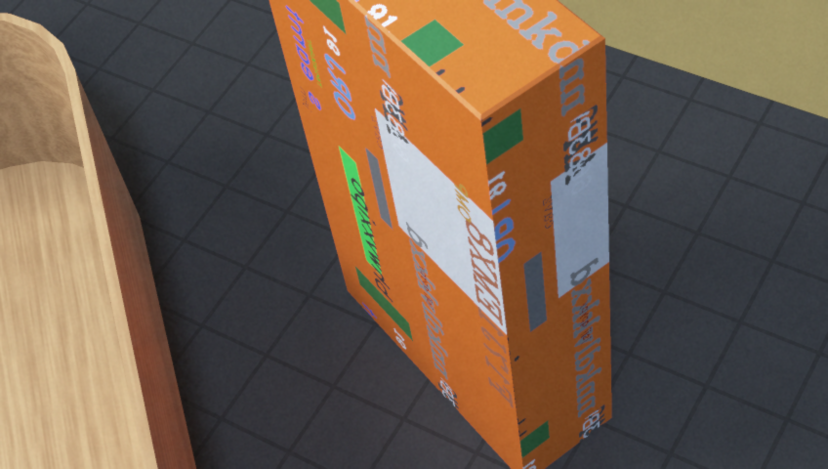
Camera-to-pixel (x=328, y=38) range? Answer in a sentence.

That's 37.2 cm.

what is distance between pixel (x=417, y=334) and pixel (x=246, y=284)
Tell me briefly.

Around 7.9 cm.

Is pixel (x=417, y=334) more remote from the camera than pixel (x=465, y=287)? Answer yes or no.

Yes.

